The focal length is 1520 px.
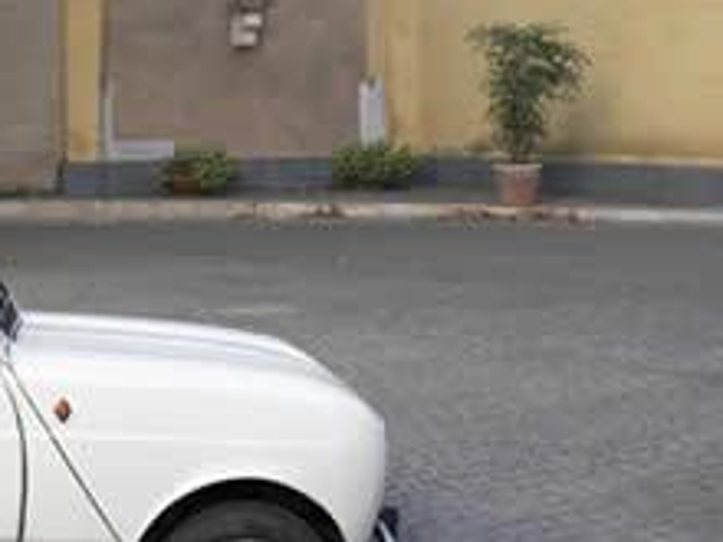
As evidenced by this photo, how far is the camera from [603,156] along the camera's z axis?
66.5ft

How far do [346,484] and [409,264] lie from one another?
10098mm

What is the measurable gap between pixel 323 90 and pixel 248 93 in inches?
49.1

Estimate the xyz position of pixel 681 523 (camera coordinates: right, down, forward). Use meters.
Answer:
(1.25, 0.99, 6.33)

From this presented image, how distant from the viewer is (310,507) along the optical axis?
461 centimetres

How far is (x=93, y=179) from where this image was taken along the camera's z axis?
21.7 m

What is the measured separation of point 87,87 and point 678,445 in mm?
15678

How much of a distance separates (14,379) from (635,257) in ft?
36.2

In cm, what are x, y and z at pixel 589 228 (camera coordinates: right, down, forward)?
(257, -51, 1774)

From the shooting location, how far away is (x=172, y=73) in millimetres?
22621

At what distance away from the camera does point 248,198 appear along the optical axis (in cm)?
2127

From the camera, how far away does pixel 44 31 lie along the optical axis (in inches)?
843

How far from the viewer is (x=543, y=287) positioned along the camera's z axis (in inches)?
505

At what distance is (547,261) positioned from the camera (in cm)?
1465

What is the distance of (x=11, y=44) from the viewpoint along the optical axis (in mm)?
21231

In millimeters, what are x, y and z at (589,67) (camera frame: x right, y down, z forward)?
(2978, -2697, 20315)

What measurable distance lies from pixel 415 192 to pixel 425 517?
15.9 metres
